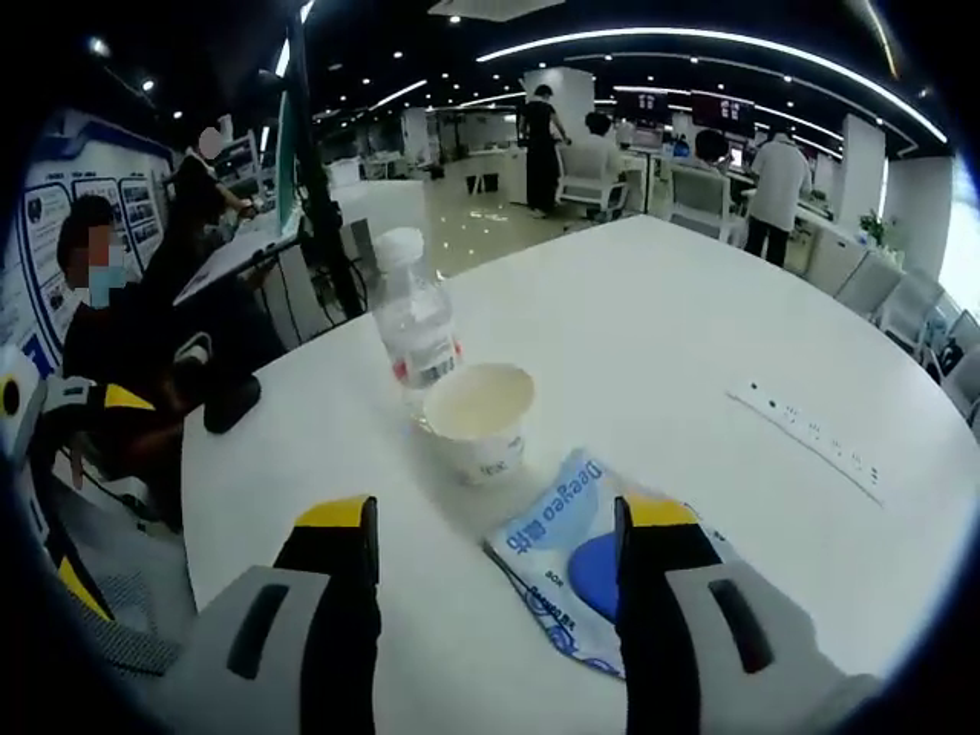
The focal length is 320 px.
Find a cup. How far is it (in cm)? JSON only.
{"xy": [475, 409], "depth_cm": 20.6}
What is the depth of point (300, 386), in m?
0.353
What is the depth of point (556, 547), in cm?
19.5
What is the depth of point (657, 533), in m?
0.074
